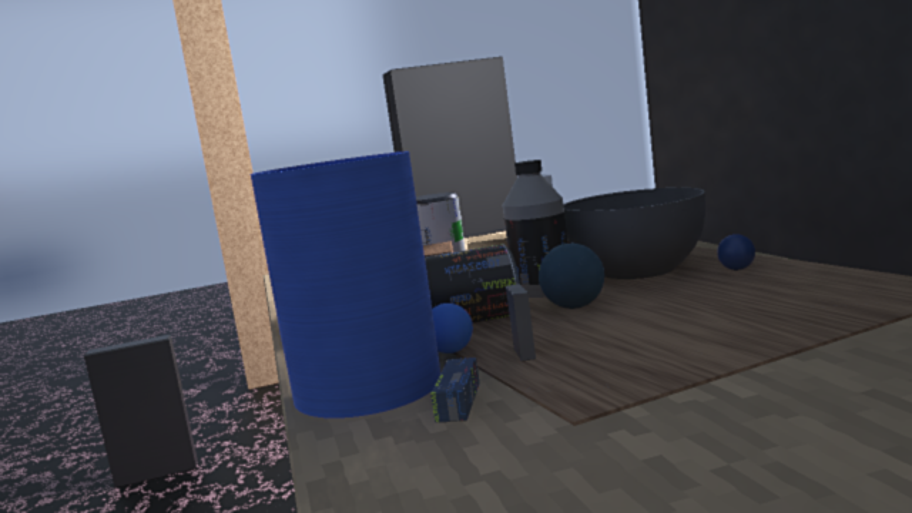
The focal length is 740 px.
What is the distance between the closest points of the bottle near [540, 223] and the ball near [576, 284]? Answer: 3 cm
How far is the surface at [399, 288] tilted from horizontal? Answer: 90 degrees
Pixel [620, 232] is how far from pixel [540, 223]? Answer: 9 cm
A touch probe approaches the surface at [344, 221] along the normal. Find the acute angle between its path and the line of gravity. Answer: 90 degrees
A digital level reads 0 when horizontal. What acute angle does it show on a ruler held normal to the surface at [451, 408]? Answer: 0 degrees
